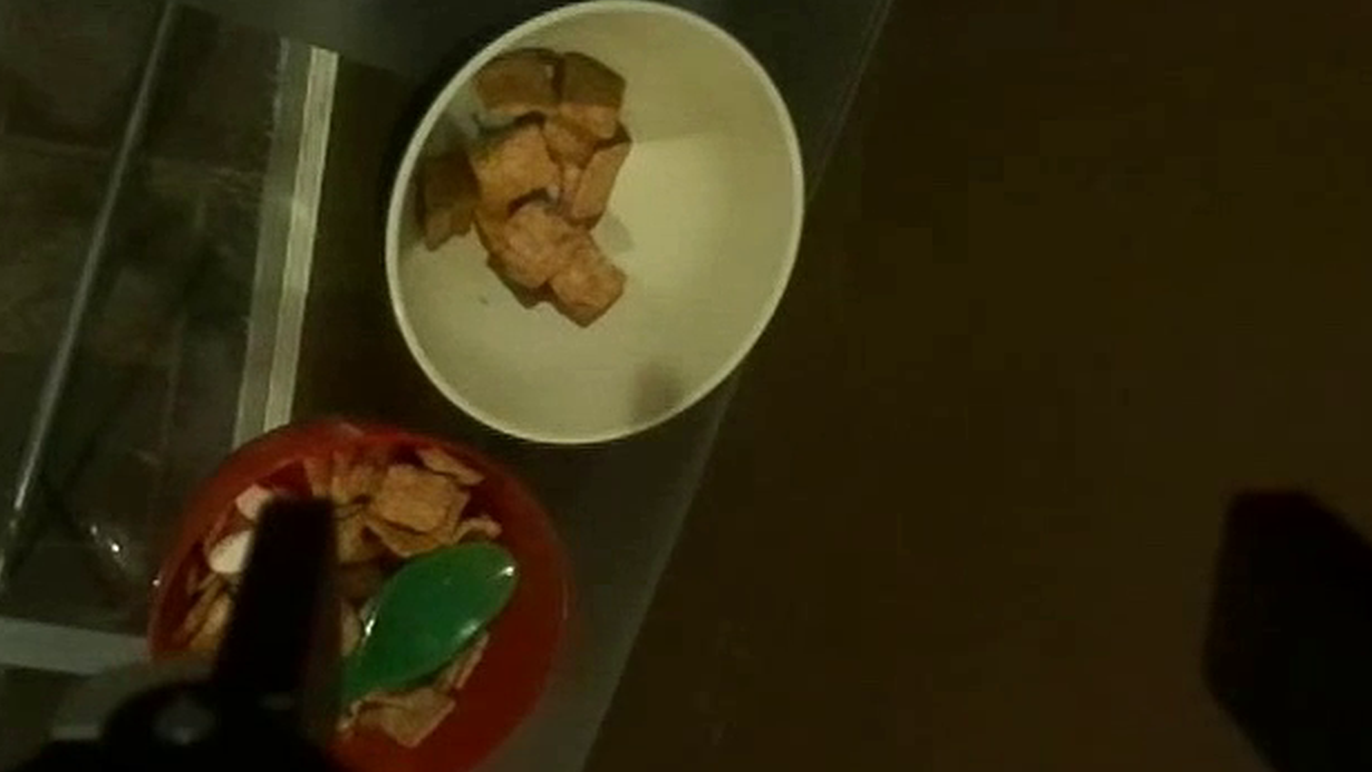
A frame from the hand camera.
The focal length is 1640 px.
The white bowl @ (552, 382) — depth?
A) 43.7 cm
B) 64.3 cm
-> A) 43.7 cm
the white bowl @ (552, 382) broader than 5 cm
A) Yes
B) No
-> A) Yes
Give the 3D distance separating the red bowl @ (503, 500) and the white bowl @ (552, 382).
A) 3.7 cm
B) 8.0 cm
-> A) 3.7 cm
